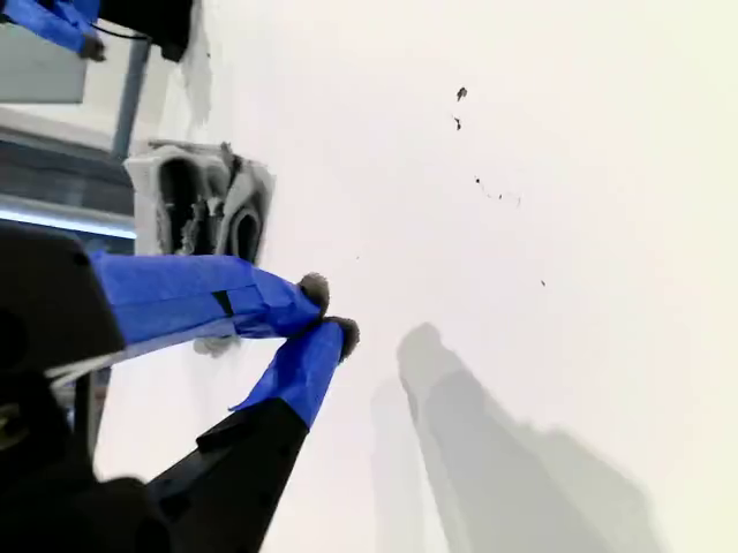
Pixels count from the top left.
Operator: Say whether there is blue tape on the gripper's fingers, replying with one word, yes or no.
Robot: Yes
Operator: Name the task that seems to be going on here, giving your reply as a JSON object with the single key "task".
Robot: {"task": "wiping marks off a white surface with a cloth"}
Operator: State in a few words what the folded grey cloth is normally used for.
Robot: Wiping and drying surfaces
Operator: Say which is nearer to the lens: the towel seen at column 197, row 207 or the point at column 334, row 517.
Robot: The point at column 334, row 517
